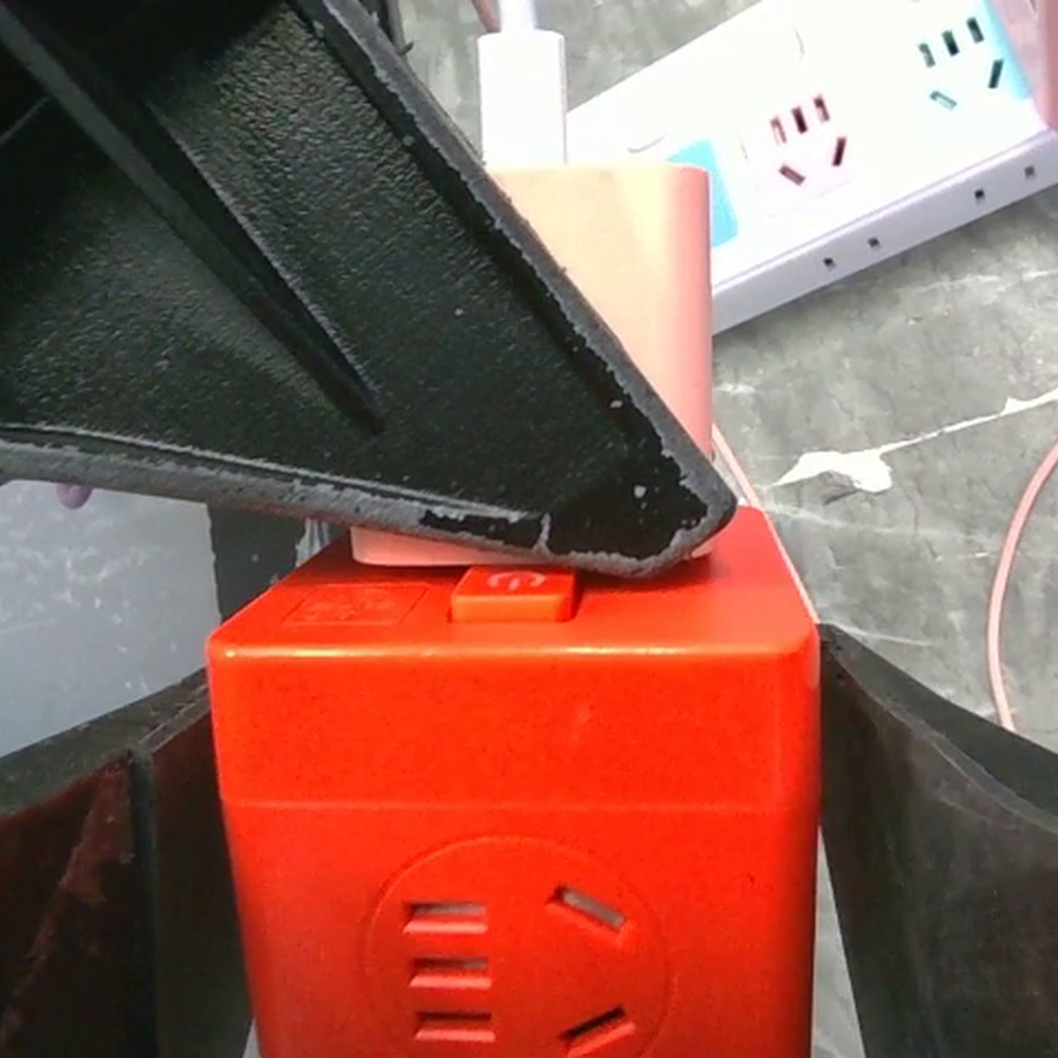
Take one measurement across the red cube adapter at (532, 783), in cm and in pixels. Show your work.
Real span ≈ 5.7 cm
Edges: (221, 783), (816, 783)
Apparent span = 816 − 221 = 595 px
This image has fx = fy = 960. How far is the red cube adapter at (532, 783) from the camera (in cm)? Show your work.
Depth = focal length × real span / apparent span = 960 × 5.7 / 595 = 9.2 cm
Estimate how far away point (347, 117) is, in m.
0.087
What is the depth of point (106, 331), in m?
0.094
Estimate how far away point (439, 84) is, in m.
0.368
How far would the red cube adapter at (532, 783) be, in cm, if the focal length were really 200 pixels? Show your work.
Depth = focal length × real span / apparent span = 200 × 5.7 / 595 = 1.9 cm
